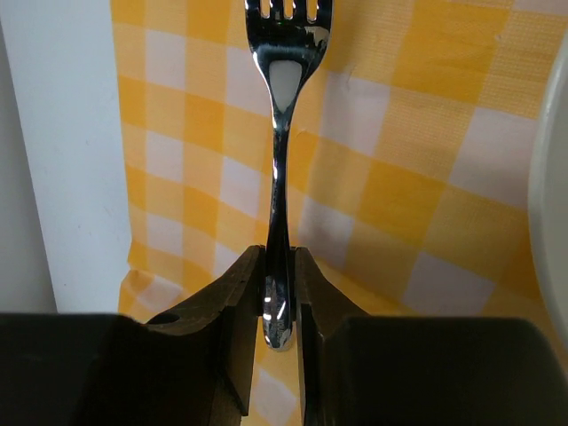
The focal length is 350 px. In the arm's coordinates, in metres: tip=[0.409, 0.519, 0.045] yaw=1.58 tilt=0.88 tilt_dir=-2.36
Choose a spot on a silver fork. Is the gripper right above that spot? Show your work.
Silver fork: at (283, 133)
Spot straight below the gripper: (296, 247)
Offset right in the image ≈ 0.009 m (measured parallel to the ground, though from here the point appears left of the landing spot)
Offset up in the image ≈ 0.052 m
Image right, in the arm's axes = (cos(yaw), sin(yaw)) = (cos(1.58), sin(1.58)) = (-0.009, 1.000)
Image up, in the arm's axes = (-sin(yaw), cos(yaw)) = (-1.000, -0.009)
Move = offset right · image right + offset up · image up = 0.009 · (-0.009, 1.000) + 0.052 · (-1.000, -0.009) = (-0.052, 0.009) m
New position = tip + move = (0.409, 0.519) + (-0.052, 0.009) = (0.357, 0.528) m
Length of the move = √((-0.052)² + 0.009²) = 0.053 m
Lined up (within 0.02 m)? 0.053 ≥ 0.02, so no
